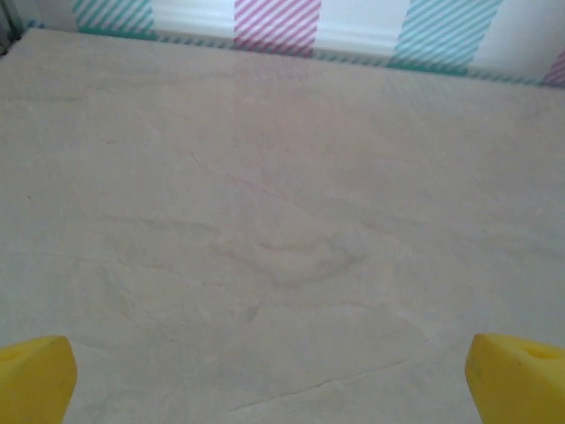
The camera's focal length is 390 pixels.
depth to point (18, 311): 210 mm
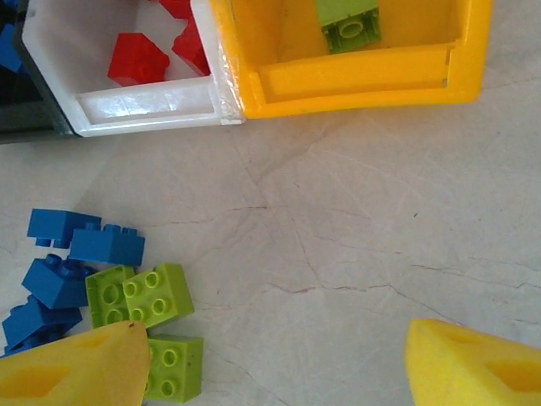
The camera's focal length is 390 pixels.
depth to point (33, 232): 256 mm
